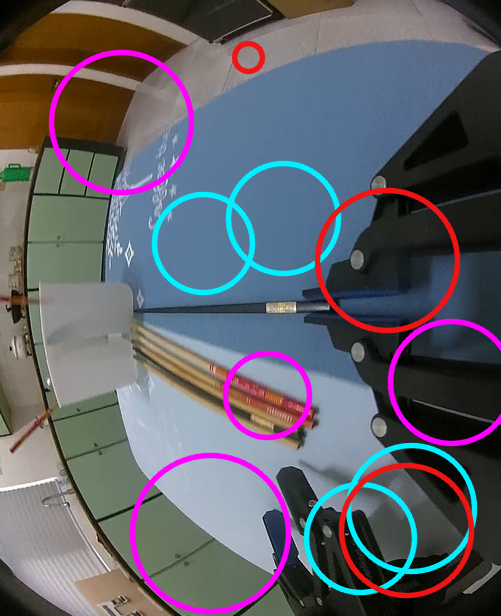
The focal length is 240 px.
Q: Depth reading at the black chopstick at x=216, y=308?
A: 17.2 centimetres.
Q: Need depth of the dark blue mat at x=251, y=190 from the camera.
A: 14.8 centimetres.
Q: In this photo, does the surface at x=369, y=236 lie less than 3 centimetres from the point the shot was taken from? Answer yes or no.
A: No.
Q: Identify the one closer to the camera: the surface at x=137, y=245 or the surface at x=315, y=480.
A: The surface at x=315, y=480.
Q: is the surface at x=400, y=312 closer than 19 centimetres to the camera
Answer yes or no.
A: Yes.
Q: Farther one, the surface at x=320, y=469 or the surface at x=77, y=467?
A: The surface at x=77, y=467.
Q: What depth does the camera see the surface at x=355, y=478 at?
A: 11.6 centimetres.
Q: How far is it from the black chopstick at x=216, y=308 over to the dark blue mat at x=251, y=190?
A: 8.7 centimetres.
